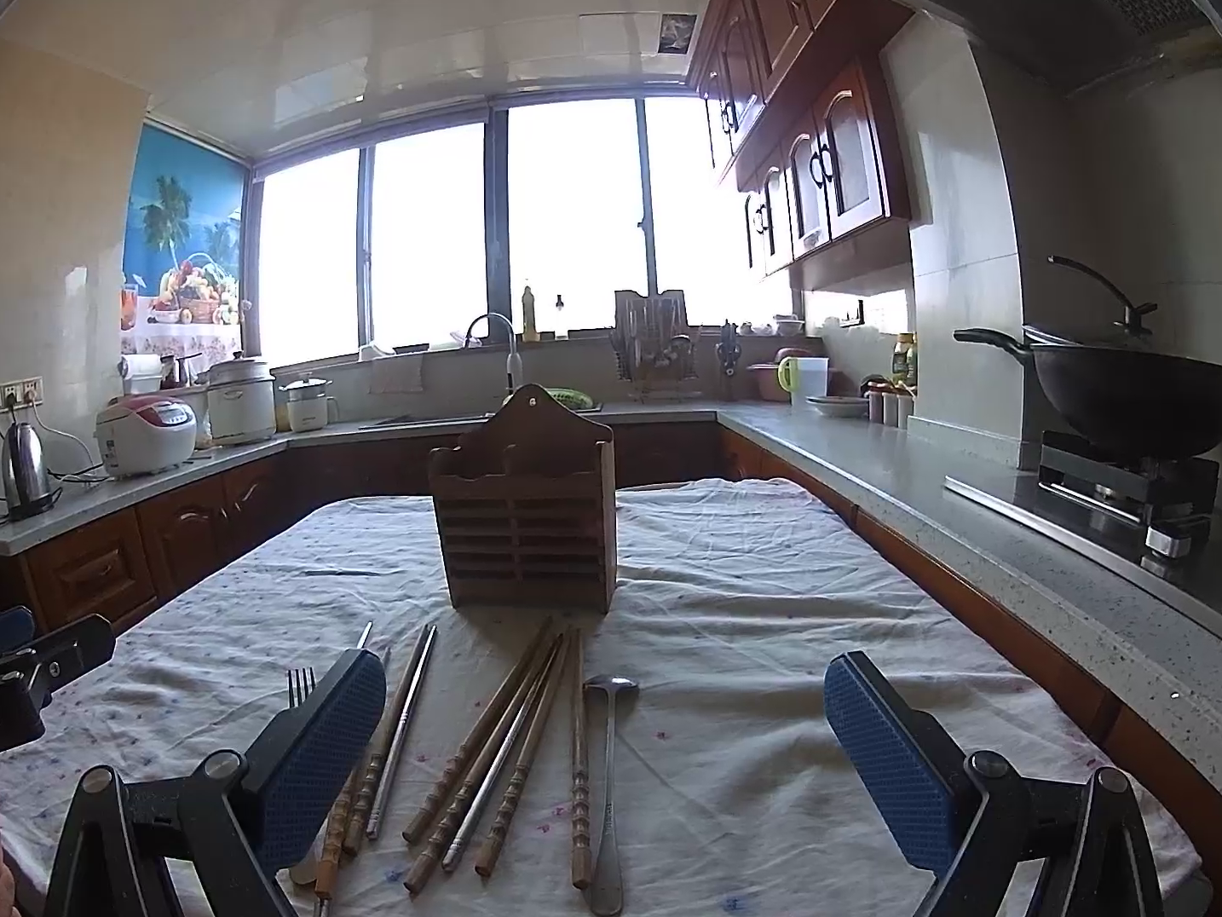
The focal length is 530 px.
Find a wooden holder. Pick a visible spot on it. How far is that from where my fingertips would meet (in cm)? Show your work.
Where the fingertips would meet: at (606, 643), depth ≈ 12.9 cm
Wooden holder: at (522, 494), depth ≈ 40.9 cm
Forward = object depth - fingertip depth = 40.9 - 12.9 = 28.0 cm
Right of the fingertips ≈ -6.3 cm
Down from the fingertips ≈ -4.0 cm
Distance = √(forward² + right² + down²) = √(28.0² + (-6.3)² + (-4.0)²) = 29.0 cm
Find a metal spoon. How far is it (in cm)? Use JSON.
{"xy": [608, 891], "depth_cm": 16.7}
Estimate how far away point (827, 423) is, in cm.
111.9
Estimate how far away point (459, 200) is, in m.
2.026
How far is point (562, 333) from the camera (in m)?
2.041
